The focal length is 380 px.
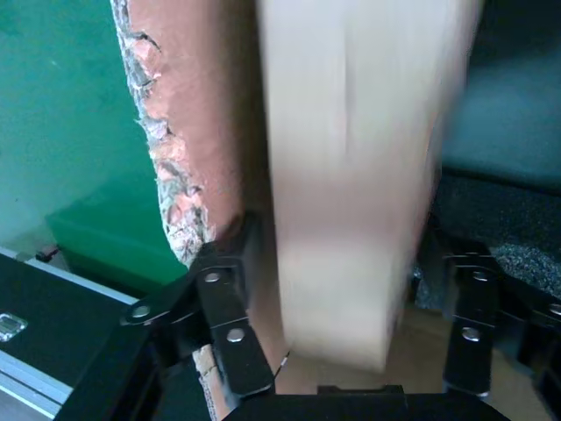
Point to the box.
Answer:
[358,132]

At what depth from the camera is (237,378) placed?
0.084m

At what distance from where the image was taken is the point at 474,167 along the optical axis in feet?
0.870

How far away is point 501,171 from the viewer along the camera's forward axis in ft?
0.843

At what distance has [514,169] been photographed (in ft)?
0.828

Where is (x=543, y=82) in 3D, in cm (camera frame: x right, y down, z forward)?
(16.2, -7.9, 22.3)

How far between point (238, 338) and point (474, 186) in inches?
9.32

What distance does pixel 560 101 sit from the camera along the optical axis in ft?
0.729

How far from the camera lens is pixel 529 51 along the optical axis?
22.0 cm

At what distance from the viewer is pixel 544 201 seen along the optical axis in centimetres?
25.0

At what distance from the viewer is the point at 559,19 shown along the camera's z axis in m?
0.207

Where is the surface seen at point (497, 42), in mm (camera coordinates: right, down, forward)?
(134, -104, 226)
